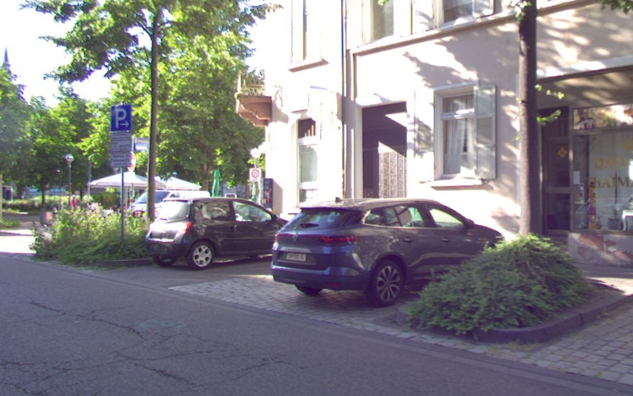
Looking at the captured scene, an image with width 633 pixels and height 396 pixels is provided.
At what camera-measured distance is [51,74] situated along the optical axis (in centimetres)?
1610

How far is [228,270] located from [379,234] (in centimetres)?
626

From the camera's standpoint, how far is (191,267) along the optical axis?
1220 cm

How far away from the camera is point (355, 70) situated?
1674cm

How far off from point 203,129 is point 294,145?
21.1 metres

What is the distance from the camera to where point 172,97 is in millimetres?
17071

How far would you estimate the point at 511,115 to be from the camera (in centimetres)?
1289

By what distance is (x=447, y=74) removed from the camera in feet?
46.7

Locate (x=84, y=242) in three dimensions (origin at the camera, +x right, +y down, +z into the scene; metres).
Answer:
(-6.32, 1.17, 17.05)

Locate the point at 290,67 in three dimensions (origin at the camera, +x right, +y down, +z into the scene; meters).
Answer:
(-0.78, -4.10, 18.86)

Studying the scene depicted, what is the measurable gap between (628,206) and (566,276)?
5.99 metres

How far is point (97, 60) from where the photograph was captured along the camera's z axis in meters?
16.8

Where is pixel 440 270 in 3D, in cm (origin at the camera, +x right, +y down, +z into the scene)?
(187, 106, 853)

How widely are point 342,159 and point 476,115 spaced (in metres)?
4.50

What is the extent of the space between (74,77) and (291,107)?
607 cm

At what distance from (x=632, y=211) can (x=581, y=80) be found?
9.66ft

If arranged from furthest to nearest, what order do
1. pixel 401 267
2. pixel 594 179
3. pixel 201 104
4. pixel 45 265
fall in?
pixel 201 104 → pixel 45 265 → pixel 594 179 → pixel 401 267

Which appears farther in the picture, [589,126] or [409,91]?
[409,91]

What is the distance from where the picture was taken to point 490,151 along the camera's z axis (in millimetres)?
13262

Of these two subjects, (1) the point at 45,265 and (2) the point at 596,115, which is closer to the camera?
(2) the point at 596,115

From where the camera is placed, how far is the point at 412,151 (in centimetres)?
1508

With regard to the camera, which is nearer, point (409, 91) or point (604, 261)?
point (604, 261)

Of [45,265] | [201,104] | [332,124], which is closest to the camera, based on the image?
[45,265]
